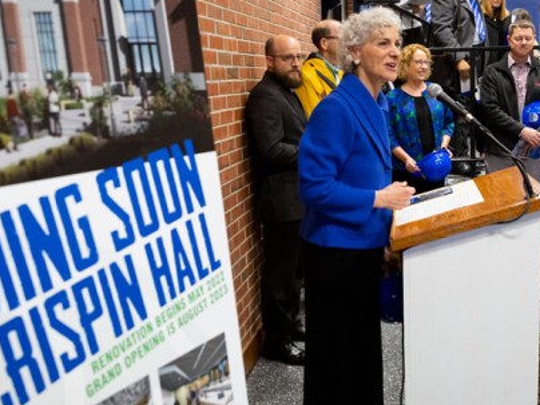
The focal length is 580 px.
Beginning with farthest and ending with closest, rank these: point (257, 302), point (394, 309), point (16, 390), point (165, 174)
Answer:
1. point (257, 302)
2. point (394, 309)
3. point (165, 174)
4. point (16, 390)

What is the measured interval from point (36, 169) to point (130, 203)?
0.80 ft

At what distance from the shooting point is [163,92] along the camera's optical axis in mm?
1493

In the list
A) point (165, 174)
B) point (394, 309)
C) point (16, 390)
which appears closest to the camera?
point (16, 390)

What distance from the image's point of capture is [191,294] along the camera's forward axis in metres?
1.50

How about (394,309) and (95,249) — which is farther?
(394,309)

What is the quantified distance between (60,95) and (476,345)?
1263 millimetres

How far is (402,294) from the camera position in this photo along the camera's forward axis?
1.80 meters

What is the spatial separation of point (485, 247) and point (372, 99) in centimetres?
55

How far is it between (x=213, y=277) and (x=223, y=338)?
0.57ft

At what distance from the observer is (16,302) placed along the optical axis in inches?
42.2

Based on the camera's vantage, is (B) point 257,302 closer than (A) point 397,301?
No

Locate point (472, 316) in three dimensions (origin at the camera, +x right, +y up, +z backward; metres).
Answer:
(0.57, -0.32, -1.62)

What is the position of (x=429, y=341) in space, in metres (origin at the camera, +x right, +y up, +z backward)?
(0.46, -0.40, -1.66)

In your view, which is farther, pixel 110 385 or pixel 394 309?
pixel 394 309

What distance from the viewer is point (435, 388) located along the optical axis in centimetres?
169

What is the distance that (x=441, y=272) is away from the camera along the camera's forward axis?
1605 mm

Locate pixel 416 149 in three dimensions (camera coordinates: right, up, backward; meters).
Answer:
(0.90, 0.33, -3.52)

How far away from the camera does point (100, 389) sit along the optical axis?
4.08 feet

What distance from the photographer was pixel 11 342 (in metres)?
1.06

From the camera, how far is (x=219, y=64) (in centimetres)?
261

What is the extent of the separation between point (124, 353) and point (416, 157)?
2613 mm

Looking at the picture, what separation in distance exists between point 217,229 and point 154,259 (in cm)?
26
